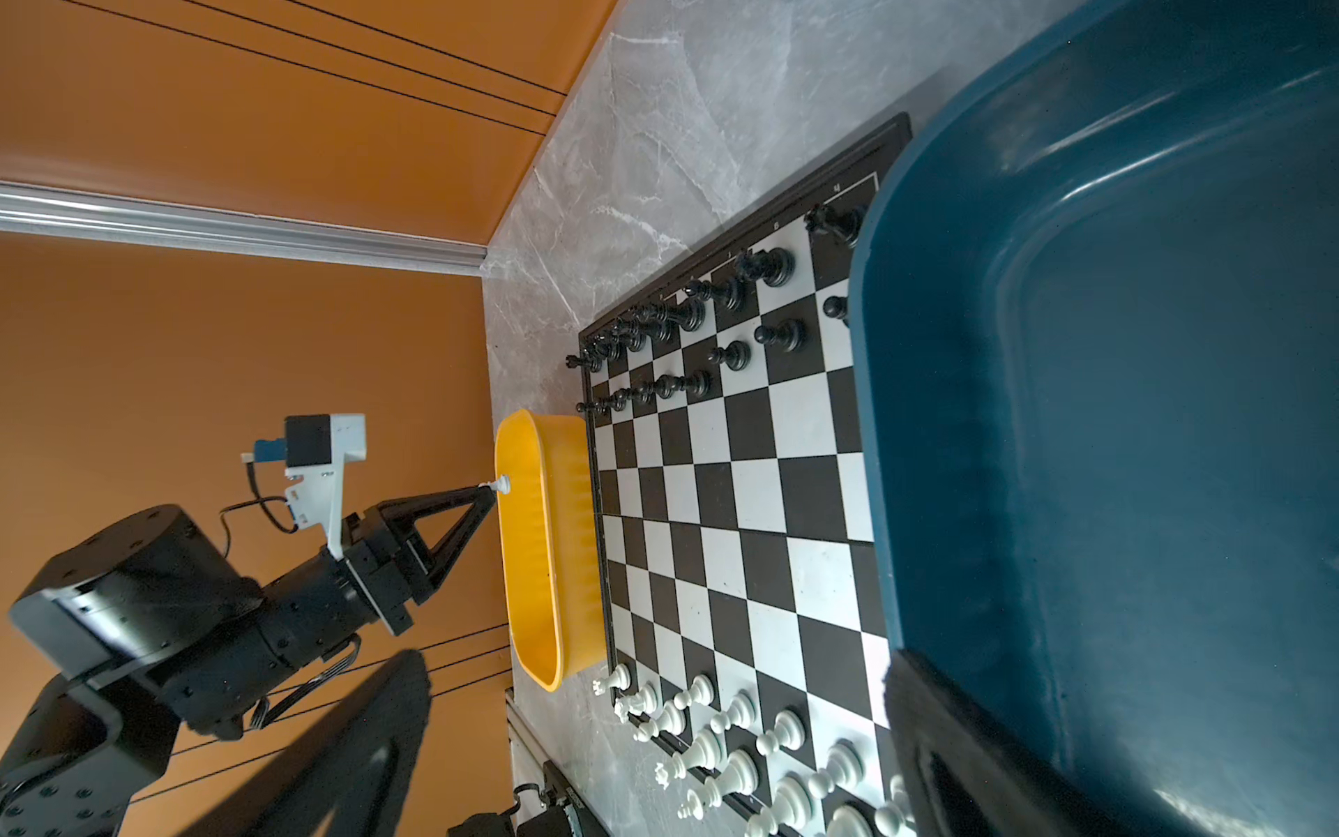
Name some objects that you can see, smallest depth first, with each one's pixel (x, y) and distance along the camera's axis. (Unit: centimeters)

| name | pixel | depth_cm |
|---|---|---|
| black chess piece | [822, 219] | 18.5 |
| black chess piece | [774, 266] | 22.6 |
| black chess piece | [788, 335] | 22.7 |
| black chess piece | [736, 356] | 25.7 |
| black chess piece | [731, 295] | 25.7 |
| chessboard | [736, 550] | 27.0 |
| black chess piece | [698, 383] | 28.6 |
| black chess piece | [689, 316] | 28.6 |
| yellow plastic bin | [565, 496] | 42.3 |

